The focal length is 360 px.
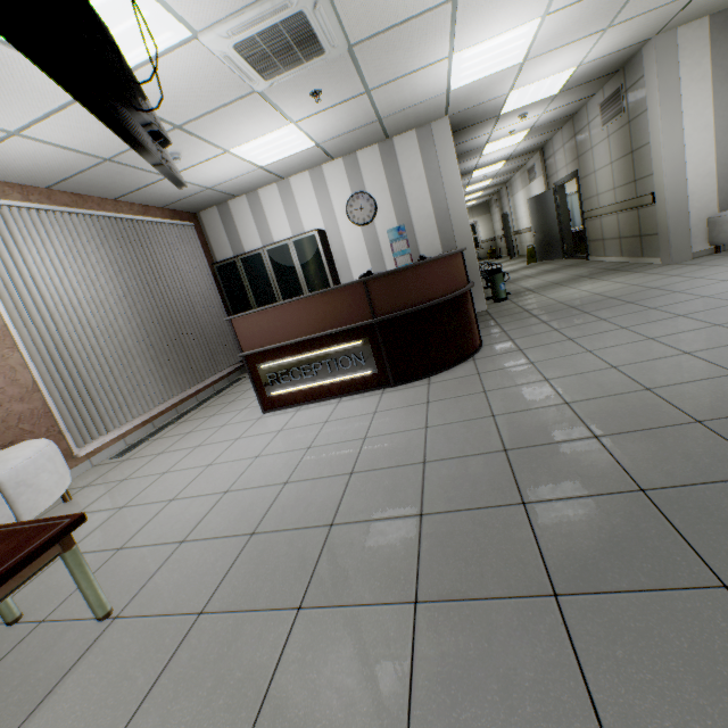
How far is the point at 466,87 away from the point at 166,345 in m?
5.77

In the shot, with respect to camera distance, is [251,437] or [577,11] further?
[577,11]

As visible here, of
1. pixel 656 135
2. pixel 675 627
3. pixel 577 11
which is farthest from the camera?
pixel 656 135

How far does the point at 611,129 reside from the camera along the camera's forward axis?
6914mm

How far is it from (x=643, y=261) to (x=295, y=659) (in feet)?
27.3

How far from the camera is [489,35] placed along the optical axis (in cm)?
397

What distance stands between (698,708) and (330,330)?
11.2 feet

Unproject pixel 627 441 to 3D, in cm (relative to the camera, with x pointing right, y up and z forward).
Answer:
(142, -42, 197)

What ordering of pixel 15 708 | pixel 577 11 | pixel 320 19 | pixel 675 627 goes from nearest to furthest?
1. pixel 675 627
2. pixel 15 708
3. pixel 320 19
4. pixel 577 11

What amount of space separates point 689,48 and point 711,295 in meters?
4.13

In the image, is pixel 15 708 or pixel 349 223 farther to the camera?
pixel 349 223

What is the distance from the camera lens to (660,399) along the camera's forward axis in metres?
2.27

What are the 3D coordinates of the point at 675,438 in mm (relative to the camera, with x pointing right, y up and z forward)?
(1613, -386, 1888)

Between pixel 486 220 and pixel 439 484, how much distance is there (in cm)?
2364

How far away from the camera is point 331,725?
3.59 feet

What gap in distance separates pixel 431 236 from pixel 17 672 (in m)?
6.79

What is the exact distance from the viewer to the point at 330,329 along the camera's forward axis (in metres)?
3.89

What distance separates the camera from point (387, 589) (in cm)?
150

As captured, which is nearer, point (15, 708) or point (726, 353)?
point (15, 708)

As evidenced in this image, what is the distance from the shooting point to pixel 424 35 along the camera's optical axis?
363 cm

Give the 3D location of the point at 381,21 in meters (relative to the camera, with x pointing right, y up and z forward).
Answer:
(0.16, 3.04, 3.23)

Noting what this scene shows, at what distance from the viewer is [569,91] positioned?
21.5 feet

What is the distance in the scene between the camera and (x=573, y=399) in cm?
258
